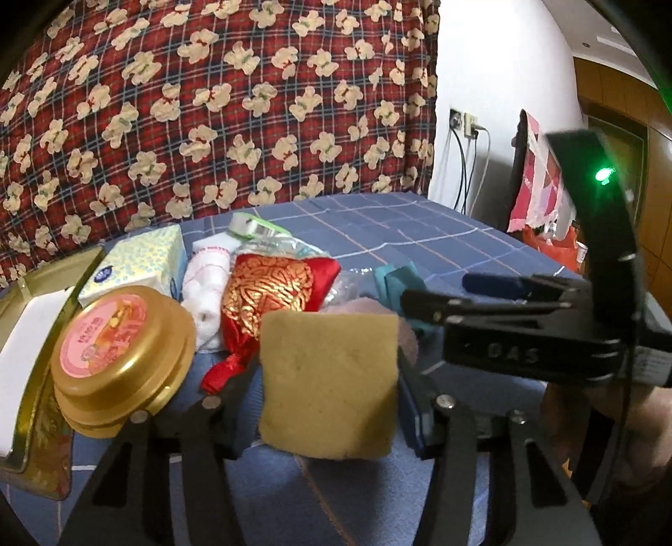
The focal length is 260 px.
depth to the tissue box at column 139, row 263	0.181 m.
depth of the red-and-gold pouch at column 269, row 294	0.155 m.
the tan sponge at column 330, row 384 depth estimate	0.095 m.
camera range gap the spot at pixel column 284, row 161 over the spot at pixel column 326, row 408	0.410 m.
